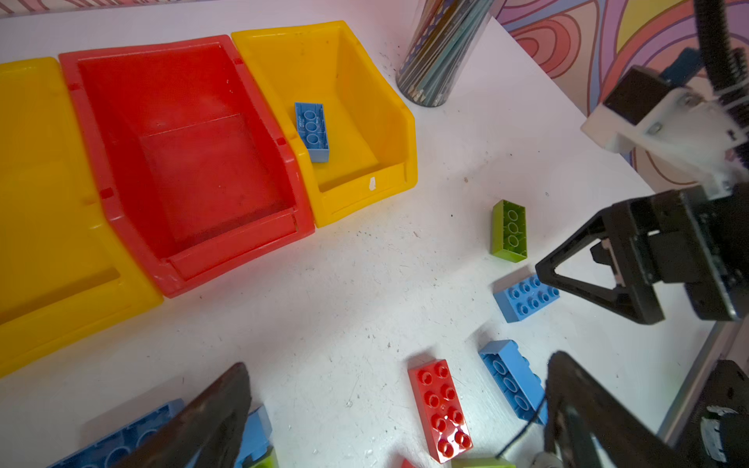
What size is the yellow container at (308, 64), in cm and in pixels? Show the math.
Real size ≈ 18.4 cm
Edge pixels: (299, 26), (378, 200)
Size in the image = √((378 - 299)² + (200 - 26)²) = 191 px
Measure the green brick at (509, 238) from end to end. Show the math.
Real size ≈ 6.8 cm
Edge pixels: (508, 260), (511, 202)
Size in the image = √((511 - 508)² + (260 - 202)²) = 58 px
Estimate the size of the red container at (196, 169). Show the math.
Real size ≈ 18.5 cm
Edge pixels: (157, 44), (226, 271)
Size in the image = √((226 - 157)² + (271 - 44)²) = 237 px
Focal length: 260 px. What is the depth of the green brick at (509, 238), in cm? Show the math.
Distance from the camera = focal length × real size / size in the image = 260 × 6.8 / 58 = 30.5 cm
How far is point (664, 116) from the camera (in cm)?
17.2
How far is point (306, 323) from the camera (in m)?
0.235
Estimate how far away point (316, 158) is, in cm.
28.3
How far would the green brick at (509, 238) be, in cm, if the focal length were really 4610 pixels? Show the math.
Distance from the camera = focal length × real size / size in the image = 4610 × 6.8 / 58 = 540.5 cm
